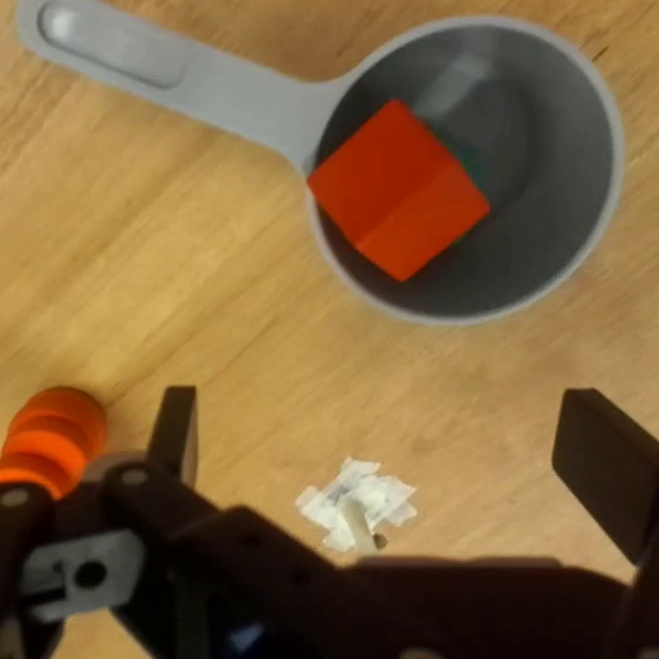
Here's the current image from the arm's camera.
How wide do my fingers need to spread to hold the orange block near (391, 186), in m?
The orange block near (391, 186): about 0.041m.

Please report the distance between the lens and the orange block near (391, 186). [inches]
6.7in or so.

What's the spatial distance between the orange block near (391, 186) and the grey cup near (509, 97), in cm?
Best guess: 8.8cm.

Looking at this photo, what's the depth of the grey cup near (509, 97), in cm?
About 22.8cm.

